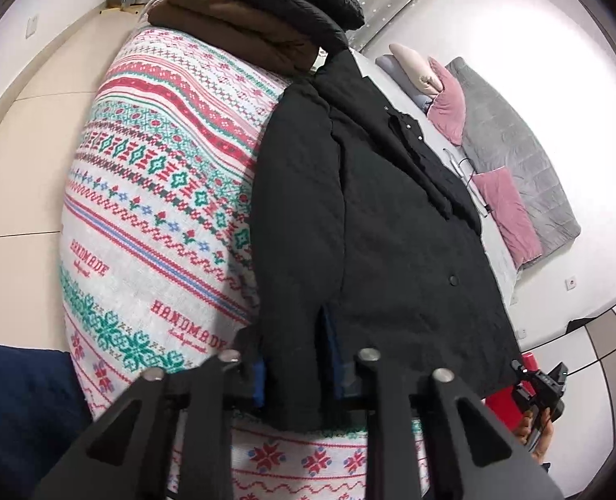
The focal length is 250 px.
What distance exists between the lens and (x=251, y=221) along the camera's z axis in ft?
0.44

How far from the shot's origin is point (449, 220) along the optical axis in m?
0.42

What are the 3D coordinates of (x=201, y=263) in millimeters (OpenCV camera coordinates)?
(-53, 7, 115)

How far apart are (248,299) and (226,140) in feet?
0.42

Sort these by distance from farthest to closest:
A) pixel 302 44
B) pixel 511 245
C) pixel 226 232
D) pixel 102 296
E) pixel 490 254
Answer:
pixel 511 245
pixel 490 254
pixel 302 44
pixel 226 232
pixel 102 296

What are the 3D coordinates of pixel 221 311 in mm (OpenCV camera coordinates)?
(-41, 30, 111)

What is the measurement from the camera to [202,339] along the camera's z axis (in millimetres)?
99

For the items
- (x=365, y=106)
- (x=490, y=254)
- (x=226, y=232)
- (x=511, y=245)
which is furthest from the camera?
(x=511, y=245)

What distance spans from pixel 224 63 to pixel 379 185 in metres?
0.24

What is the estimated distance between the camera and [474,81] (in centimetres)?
135.9

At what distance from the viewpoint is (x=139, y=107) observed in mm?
131

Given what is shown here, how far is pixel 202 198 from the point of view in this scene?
0.13 metres

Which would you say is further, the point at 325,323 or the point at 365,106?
the point at 365,106

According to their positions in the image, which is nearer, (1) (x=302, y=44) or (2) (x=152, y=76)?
(2) (x=152, y=76)

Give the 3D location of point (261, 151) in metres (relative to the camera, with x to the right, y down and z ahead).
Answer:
(-0.034, -0.073, 0.172)

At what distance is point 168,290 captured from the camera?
100mm

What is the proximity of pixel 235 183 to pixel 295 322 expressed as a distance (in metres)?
0.10

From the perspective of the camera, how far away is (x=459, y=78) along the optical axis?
4.719 feet

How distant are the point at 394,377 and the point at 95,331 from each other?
12.1 cm

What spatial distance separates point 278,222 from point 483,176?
1723 mm

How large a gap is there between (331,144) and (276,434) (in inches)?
9.93

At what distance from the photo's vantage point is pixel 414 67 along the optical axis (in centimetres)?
120.8

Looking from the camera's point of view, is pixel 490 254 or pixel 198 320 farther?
pixel 490 254
